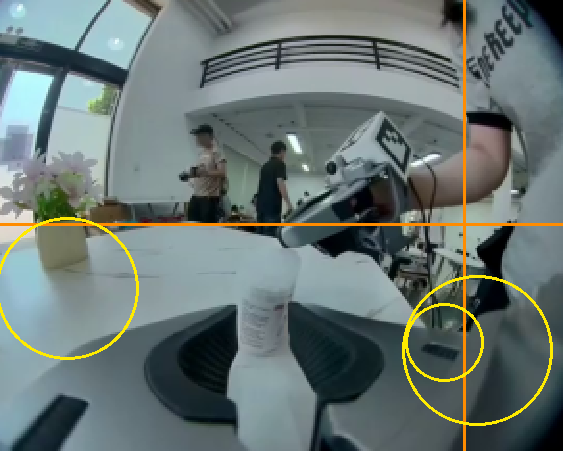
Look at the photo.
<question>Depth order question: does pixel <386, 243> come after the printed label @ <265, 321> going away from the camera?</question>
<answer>Yes.</answer>
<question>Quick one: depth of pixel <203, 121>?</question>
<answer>2.622 m.</answer>
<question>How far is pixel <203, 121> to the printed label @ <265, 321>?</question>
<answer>3.657 m.</answer>
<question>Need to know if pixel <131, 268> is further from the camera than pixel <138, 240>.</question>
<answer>No.</answer>
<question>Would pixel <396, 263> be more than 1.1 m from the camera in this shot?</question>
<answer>No.</answer>
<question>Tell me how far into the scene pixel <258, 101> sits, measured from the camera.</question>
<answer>2.009 m.</answer>
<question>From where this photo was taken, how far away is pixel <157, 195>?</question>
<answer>2.033 m.</answer>
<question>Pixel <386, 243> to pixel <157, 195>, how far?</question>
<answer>2.831 m.</answer>
